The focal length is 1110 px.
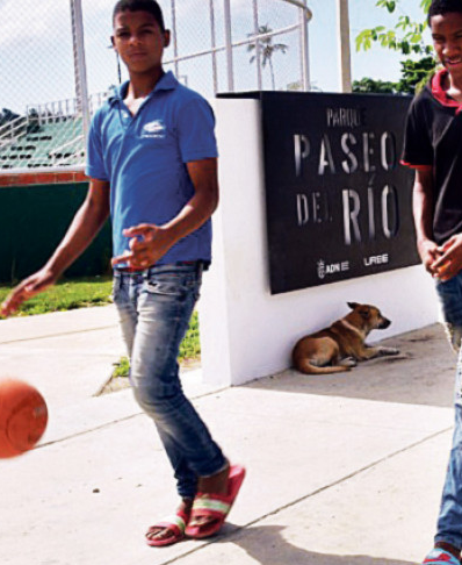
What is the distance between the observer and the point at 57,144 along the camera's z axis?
13.7 meters

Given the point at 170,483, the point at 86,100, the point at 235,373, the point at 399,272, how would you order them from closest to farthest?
the point at 170,483 < the point at 235,373 < the point at 399,272 < the point at 86,100

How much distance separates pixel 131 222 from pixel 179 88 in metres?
0.51

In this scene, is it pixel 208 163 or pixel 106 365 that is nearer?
pixel 208 163

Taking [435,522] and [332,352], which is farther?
[332,352]

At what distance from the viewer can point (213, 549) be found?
13.3ft

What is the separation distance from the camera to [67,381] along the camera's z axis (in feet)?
24.9

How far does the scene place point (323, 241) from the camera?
7.51m

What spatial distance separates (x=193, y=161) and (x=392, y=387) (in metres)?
3.15

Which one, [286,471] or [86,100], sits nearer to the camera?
[286,471]

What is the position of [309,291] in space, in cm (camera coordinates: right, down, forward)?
(53, 6, 750)

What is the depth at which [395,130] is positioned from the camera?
26.8 ft

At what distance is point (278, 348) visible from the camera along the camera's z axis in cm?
722

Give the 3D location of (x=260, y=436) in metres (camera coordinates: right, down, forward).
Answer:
(0.15, 0.77, 5.62)

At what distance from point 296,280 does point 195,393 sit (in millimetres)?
1081

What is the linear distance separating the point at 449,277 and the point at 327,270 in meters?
3.92

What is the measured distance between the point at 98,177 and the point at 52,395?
3.23 m

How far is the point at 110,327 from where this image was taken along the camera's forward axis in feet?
33.0

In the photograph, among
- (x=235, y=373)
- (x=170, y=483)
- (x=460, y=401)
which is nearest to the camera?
(x=460, y=401)

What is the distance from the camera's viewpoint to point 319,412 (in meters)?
6.07

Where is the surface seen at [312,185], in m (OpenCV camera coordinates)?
(0.55, -0.65, 7.40)

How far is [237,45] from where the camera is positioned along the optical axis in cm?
1457

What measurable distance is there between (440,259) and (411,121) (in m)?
0.59
